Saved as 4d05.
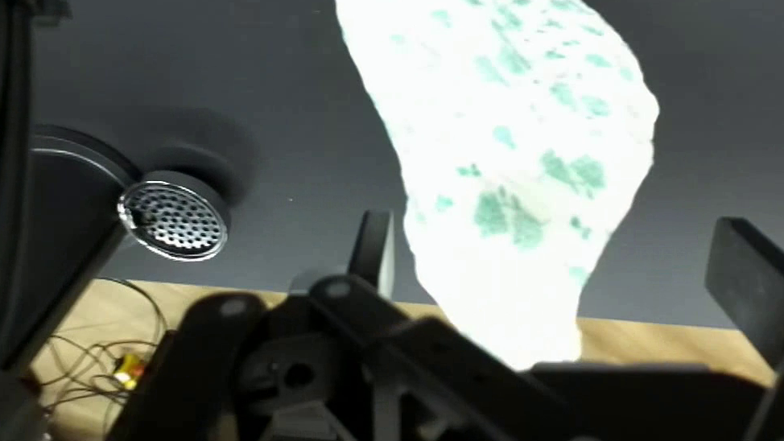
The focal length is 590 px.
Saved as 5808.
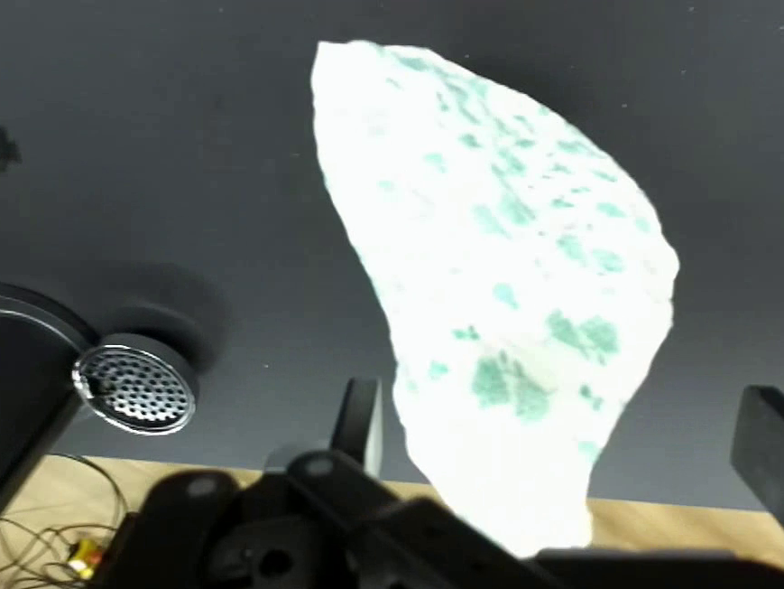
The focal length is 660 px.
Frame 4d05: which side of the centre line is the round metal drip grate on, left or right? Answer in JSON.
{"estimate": "left"}
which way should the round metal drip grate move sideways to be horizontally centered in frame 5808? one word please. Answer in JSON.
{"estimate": "right"}
